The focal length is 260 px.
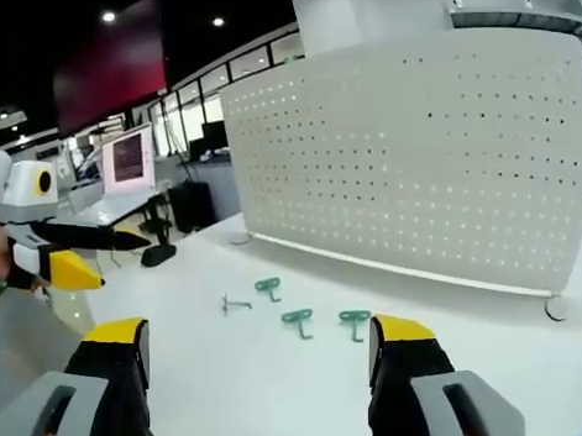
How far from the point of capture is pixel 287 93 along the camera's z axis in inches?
17.18

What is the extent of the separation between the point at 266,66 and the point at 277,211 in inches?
158.12

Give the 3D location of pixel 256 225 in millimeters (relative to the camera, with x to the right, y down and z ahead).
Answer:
(-85, 19, 640)

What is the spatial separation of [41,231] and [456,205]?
52.3cm

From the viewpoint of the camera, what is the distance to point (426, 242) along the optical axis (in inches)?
14.86

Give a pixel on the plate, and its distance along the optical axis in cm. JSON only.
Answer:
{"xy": [415, 153], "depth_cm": 34.1}

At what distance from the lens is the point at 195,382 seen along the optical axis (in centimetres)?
25.8

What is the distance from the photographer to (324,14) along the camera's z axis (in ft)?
7.164

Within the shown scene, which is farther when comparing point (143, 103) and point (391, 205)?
point (143, 103)

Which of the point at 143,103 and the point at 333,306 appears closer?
the point at 333,306

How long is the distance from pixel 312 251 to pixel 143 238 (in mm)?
353

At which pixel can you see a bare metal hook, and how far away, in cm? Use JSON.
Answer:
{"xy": [229, 303], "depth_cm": 41.2}

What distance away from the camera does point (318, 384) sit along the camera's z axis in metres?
0.250

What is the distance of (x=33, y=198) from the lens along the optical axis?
0.164 metres

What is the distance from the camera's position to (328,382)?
25.1 centimetres

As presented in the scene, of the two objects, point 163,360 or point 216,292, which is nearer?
point 163,360

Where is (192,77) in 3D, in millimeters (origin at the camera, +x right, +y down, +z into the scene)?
(-2099, -3078, 4812)

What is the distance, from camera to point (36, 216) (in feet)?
0.564

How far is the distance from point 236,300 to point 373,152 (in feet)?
1.067

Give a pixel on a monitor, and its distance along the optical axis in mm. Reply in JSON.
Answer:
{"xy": [127, 159], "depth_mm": 807}
